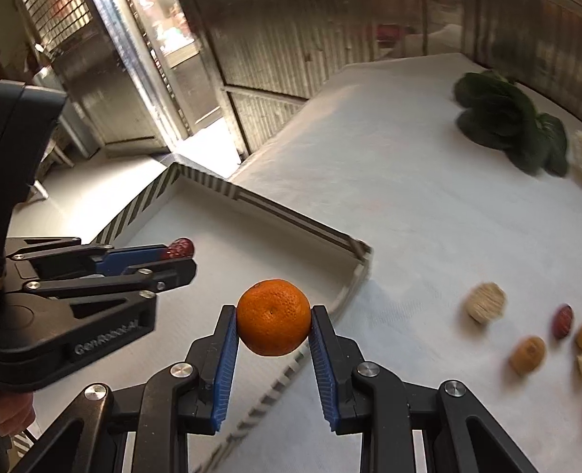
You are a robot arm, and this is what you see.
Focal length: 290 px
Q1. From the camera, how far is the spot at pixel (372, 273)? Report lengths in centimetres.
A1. 21.1

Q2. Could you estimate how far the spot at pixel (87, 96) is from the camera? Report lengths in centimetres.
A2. 155.0

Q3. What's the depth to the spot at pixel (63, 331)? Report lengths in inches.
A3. 2.7

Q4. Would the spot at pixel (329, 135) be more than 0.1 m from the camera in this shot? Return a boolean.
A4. true

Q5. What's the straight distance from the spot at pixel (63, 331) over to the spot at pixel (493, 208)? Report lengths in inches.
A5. 12.3

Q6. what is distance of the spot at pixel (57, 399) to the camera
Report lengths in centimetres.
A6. 17.3

